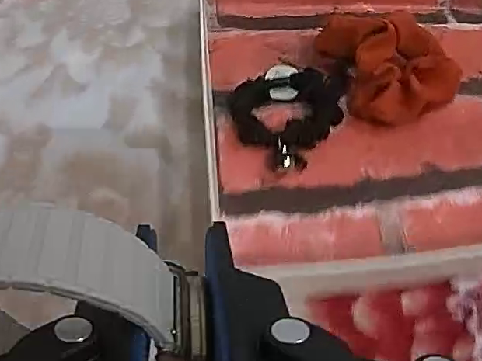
> Suppose the orange scrunchie at column 402, row 70 got nudged directly away from the black scrunchie at column 319, row 94. Would it move to the right or left in the image?
Right
> Suppose the picture is spun 180°: on which side of the orange scrunchie at column 402, row 70 does the black scrunchie at column 319, row 94 land, right or left?
Right
